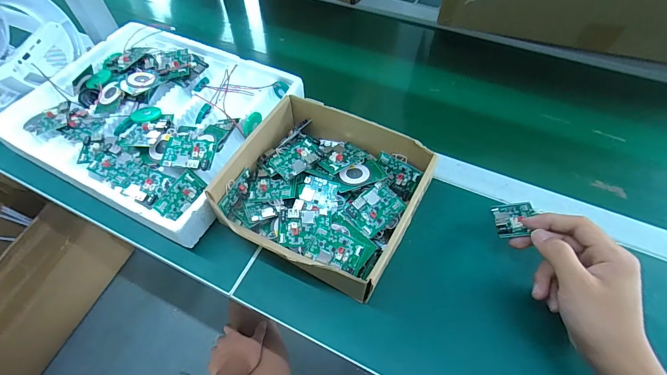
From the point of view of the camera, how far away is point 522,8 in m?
0.598

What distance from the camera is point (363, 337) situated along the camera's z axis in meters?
0.357

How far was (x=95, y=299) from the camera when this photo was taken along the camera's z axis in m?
1.052

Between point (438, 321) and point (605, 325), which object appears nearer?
point (605, 325)

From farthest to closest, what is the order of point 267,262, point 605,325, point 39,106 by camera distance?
1. point 39,106
2. point 267,262
3. point 605,325

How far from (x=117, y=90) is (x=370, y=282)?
1.453 feet

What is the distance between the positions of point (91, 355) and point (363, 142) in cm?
108.0

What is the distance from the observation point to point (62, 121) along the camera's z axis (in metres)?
0.460

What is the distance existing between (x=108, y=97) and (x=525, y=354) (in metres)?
0.609

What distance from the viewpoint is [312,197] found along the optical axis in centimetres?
40.9

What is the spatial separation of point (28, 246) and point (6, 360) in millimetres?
302

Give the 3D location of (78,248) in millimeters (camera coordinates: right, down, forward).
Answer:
(-726, 175, 964)

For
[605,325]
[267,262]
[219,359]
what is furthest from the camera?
[219,359]

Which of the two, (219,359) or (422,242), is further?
(219,359)

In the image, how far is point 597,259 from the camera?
0.316m

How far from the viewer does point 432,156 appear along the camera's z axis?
1.298 ft

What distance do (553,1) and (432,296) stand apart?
0.520 meters

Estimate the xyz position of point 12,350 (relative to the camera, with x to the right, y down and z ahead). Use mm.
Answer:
(-814, 413, 852)

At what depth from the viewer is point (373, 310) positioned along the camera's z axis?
14.52 inches

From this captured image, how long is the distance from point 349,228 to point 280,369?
1.375 ft

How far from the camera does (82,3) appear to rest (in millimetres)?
534

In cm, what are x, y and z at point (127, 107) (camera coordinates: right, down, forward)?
(-29.6, -11.5, 49.2)

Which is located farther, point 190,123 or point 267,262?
point 190,123
